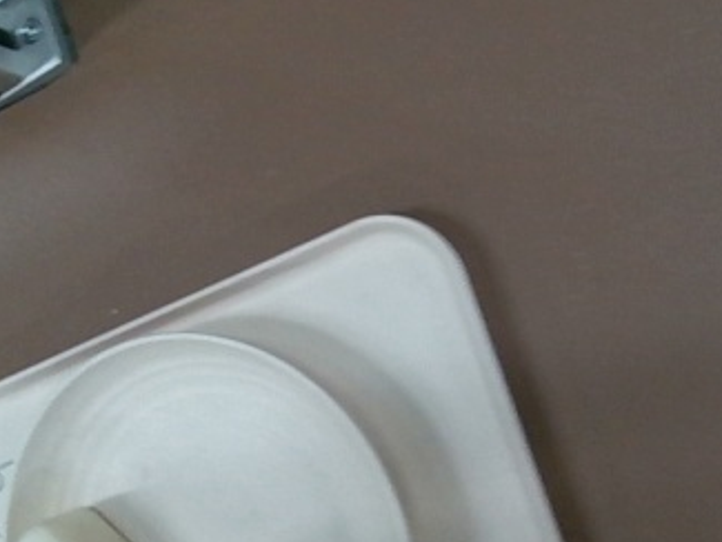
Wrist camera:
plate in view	yes
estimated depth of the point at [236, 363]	37.0 centimetres
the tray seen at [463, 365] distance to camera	33.0 centimetres
